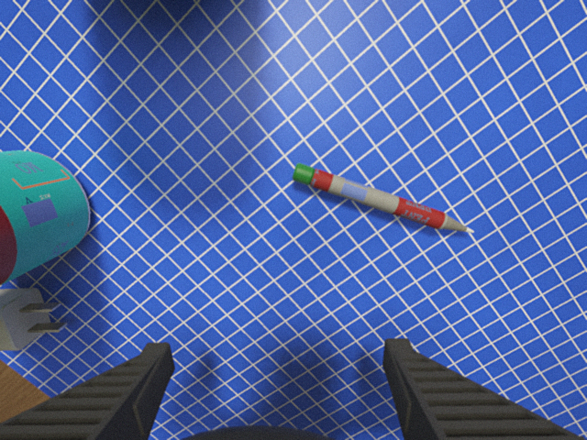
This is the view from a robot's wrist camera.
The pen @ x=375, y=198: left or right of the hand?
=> Right
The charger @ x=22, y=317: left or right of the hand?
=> Left
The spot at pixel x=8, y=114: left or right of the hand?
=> Left
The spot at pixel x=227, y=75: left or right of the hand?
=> Left
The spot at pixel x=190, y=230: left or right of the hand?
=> Left
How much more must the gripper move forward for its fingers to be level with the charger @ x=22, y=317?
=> 1.5 in
